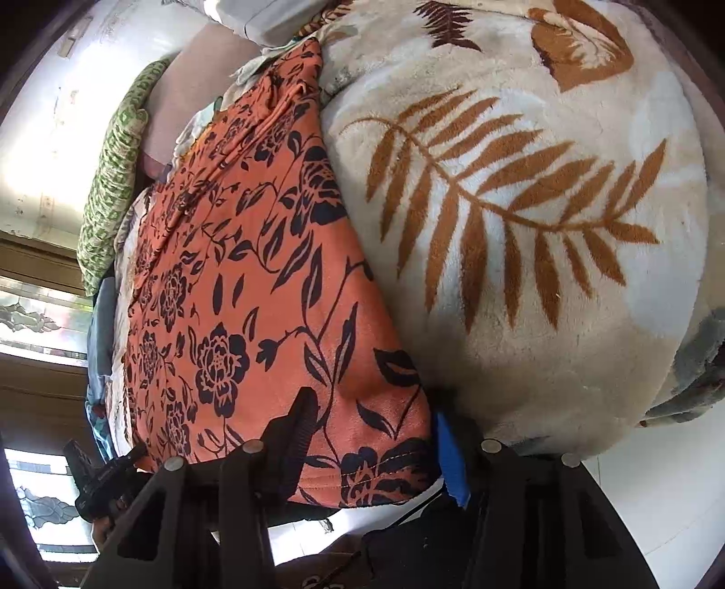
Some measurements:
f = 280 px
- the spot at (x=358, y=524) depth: 54.9 centimeters
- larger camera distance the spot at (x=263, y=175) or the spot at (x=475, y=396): The spot at (x=263, y=175)
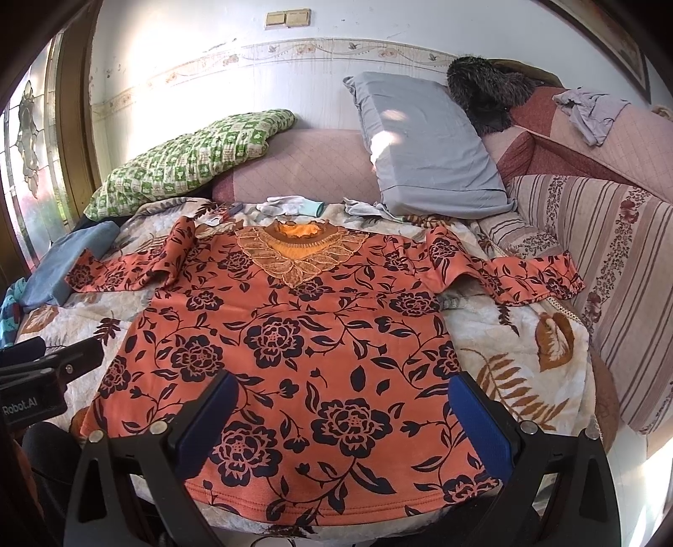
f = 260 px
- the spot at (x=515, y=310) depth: 39.9 centimeters
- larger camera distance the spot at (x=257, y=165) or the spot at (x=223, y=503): The spot at (x=257, y=165)
